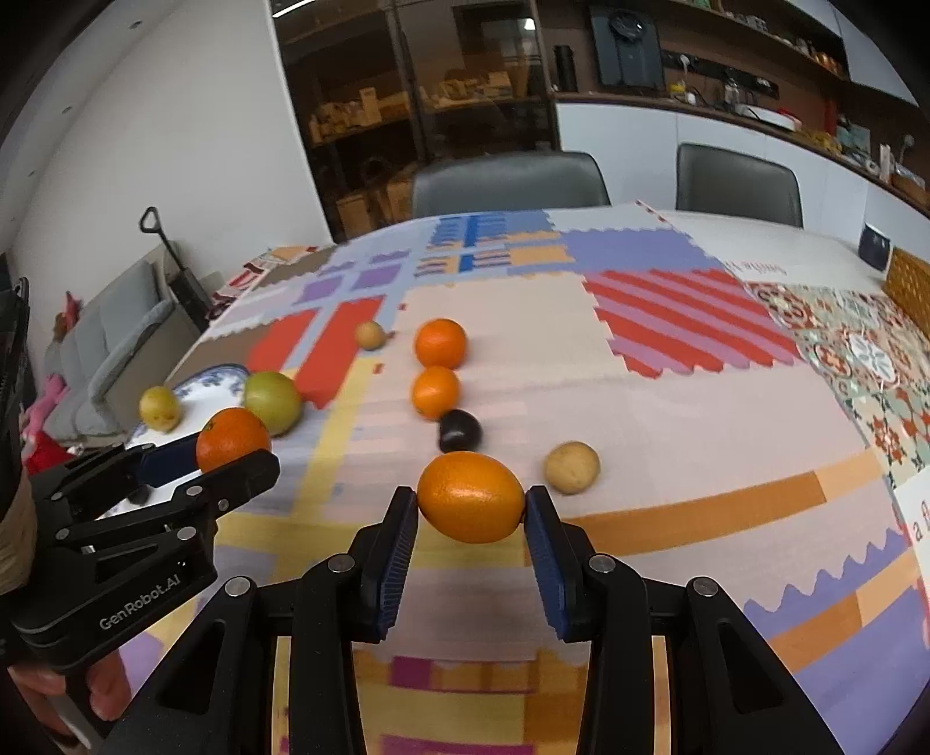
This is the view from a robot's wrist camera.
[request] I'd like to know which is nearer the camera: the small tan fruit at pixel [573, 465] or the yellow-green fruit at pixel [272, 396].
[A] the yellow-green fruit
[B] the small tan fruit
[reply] B
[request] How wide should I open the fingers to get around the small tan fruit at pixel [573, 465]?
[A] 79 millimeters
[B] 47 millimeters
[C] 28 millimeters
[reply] C
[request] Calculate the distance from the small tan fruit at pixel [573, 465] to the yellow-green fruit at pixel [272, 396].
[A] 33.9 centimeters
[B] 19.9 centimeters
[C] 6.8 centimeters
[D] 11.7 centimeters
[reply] B
